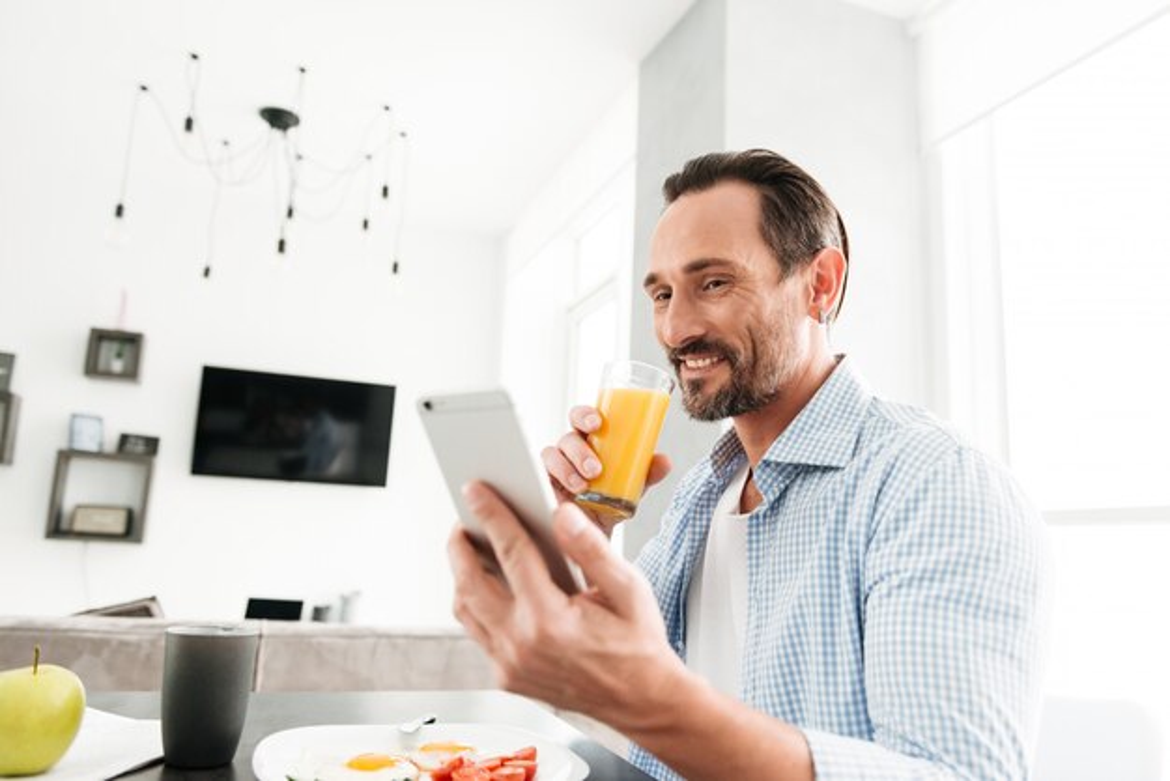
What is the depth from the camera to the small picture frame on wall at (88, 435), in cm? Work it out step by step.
Edges: (85, 413), (85, 451)
Actual span across the view ≈ 21.1 cm
Apparent span = 451 - 413 = 38 px
Focal length ≈ 860 px
Distance = focal length × actual span / apparent span = 860 × 21.1 / 38 = 477.5 cm
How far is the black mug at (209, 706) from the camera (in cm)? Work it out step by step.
Edges: (212, 624), (202, 770)
Actual span across the view ≈ 14.3 cm
Apparent span = √((212 - 202)² + (770 - 624)²) = 146 px
Distance = focal length × actual span / apparent span = 860 × 14.3 / 146 = 84.2 cm
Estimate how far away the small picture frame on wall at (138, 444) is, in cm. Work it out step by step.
Edges: (117, 442), (159, 447)
Actual span across the view ≈ 23.8 cm
Apparent span = √((159 - 117)² + (447 - 442)²) = 42 px
Distance = focal length × actual span / apparent span = 860 × 23.8 / 42 = 487.3 cm
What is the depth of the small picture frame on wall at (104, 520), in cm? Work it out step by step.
Edges: (69, 519), (131, 522)
Actual span across the view ≈ 33.9 cm
Apparent span = √((131 - 69)² + (522 - 519)²) = 62 px
Distance = focal length × actual span / apparent span = 860 × 33.9 / 62 = 470.2 cm
